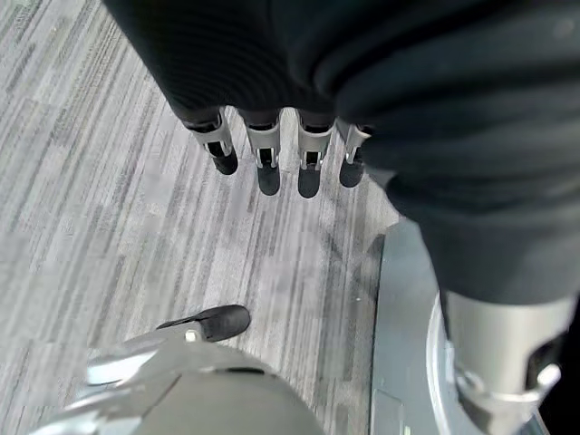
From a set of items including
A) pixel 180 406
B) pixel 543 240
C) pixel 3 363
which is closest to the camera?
pixel 543 240

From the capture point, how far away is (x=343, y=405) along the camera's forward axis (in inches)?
23.31

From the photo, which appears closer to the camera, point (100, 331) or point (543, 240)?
point (543, 240)

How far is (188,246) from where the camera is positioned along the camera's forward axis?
0.585 metres

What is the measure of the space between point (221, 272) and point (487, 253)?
1.840ft

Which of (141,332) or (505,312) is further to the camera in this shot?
(141,332)

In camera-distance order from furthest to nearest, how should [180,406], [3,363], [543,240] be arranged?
1. [3,363]
2. [180,406]
3. [543,240]

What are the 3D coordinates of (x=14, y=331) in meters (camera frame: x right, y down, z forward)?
(-0.487, 0.168, 0.485)

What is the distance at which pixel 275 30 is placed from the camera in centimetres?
5.2

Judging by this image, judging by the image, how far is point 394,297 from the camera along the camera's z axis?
60.0cm

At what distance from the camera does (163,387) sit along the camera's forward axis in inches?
6.06

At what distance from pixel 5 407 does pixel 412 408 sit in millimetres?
682

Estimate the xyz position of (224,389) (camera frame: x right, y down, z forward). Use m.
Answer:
(-0.039, 0.085, 0.155)

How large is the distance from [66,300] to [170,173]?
0.304m

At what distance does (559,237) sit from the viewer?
0.212 feet

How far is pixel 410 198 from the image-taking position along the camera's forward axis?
0.082m

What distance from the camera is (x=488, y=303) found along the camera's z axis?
81mm

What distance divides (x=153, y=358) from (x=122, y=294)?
404 mm

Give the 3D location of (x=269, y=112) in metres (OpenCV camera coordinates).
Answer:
(-0.010, -0.047, 0.110)

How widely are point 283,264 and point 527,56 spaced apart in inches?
23.50

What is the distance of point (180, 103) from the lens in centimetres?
9.5

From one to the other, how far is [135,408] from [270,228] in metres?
0.507

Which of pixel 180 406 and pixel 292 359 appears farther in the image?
pixel 292 359
